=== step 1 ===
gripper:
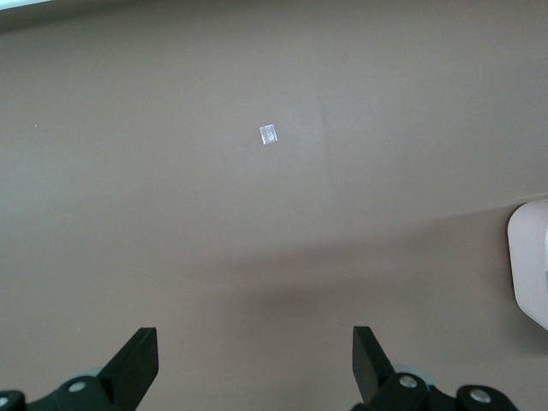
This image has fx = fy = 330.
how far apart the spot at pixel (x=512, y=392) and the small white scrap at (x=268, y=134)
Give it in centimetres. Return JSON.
{"value_cm": 60.6}
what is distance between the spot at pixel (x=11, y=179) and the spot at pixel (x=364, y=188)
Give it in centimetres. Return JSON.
{"value_cm": 63.2}
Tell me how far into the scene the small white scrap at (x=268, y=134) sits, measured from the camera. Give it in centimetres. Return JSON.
{"value_cm": 55.4}
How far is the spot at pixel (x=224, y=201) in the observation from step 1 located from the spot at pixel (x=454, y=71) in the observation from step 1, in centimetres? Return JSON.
{"value_cm": 42.6}
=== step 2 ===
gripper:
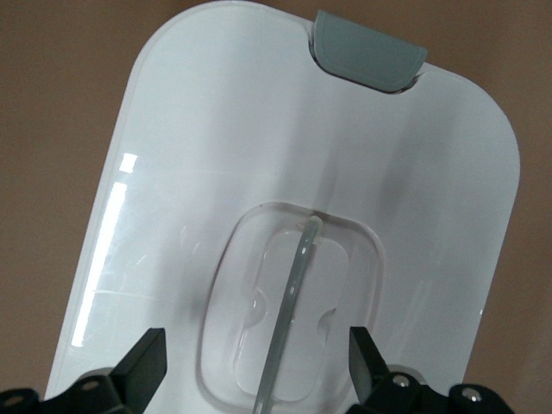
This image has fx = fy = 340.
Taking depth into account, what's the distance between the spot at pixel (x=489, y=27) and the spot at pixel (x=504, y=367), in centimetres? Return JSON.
{"value_cm": 36.7}
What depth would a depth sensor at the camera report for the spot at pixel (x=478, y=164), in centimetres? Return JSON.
{"value_cm": 19.9}
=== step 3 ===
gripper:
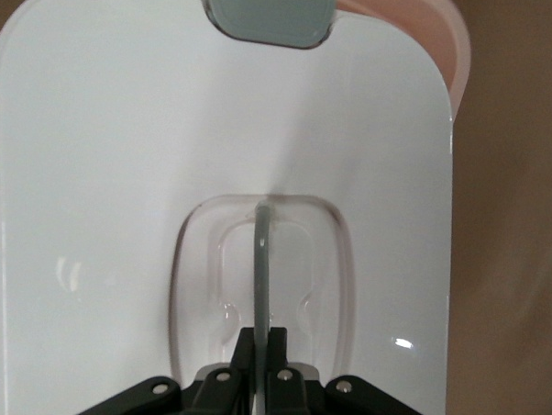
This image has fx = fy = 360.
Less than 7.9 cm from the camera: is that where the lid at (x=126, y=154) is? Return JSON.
{"value": false}
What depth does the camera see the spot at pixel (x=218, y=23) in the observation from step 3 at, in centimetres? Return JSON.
{"value_cm": 19.4}
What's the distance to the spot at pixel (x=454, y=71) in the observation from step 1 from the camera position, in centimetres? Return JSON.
{"value_cm": 52.1}
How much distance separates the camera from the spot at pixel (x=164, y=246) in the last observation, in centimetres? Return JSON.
{"value_cm": 20.2}
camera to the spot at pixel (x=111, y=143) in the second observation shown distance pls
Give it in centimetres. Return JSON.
{"value_cm": 17.6}
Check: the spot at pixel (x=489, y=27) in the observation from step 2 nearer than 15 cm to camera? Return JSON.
{"value": false}
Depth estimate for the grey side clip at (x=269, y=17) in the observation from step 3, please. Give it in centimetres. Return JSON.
{"value_cm": 19.7}
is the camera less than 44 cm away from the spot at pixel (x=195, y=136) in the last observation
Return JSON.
{"value": true}
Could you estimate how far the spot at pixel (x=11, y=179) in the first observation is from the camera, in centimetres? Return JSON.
{"value_cm": 60.0}
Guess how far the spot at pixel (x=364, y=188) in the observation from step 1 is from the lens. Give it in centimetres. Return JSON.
{"value_cm": 55.0}
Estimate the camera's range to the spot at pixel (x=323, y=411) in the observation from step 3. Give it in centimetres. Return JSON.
{"value_cm": 10.6}
